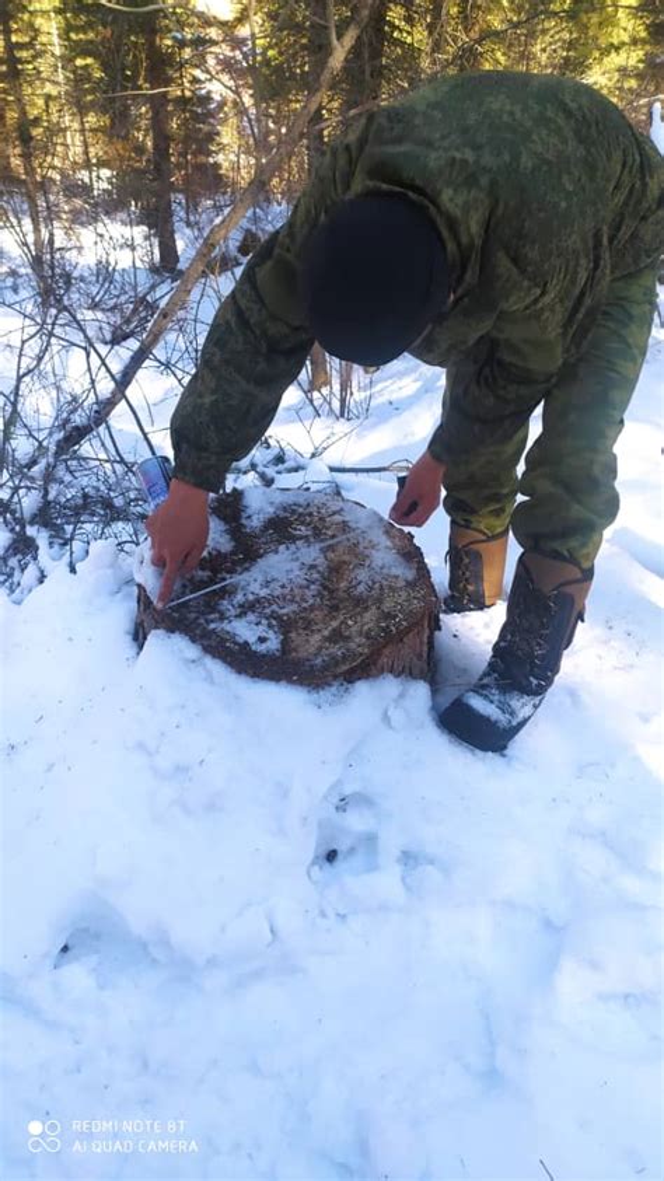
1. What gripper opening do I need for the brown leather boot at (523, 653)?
~0.11 m
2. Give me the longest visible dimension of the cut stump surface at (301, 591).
~0.51 m
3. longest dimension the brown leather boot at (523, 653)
~0.34 m
